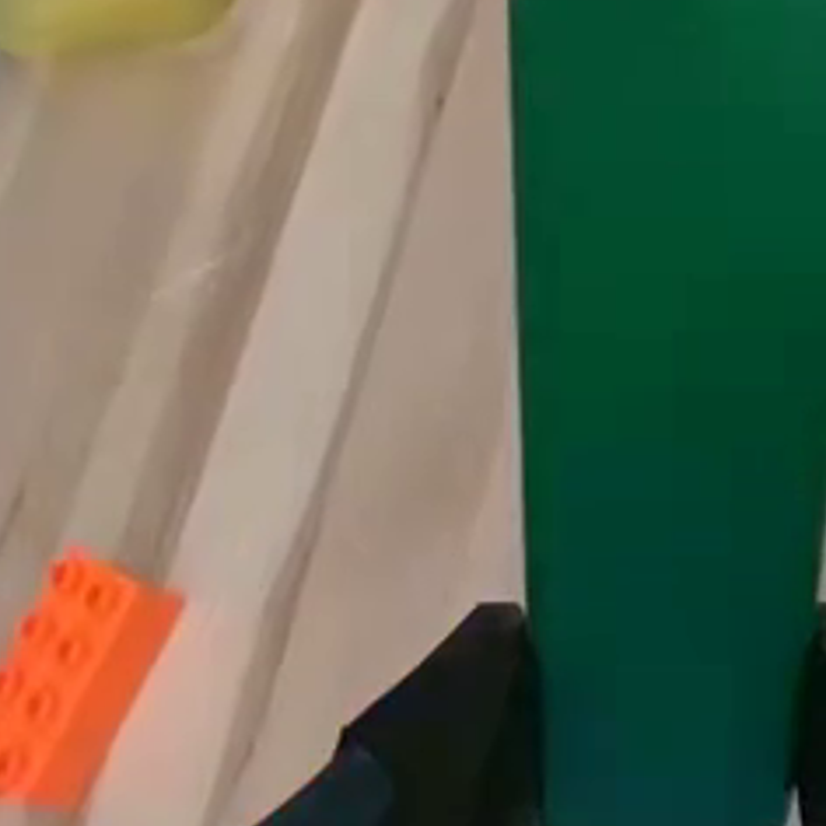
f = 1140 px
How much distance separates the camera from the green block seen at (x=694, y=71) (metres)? 0.071
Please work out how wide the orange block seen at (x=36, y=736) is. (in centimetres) 3.5
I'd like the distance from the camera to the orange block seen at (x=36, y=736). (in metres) 0.294
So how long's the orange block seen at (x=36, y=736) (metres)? 0.062
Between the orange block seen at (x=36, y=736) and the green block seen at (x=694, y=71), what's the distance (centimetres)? 28.3
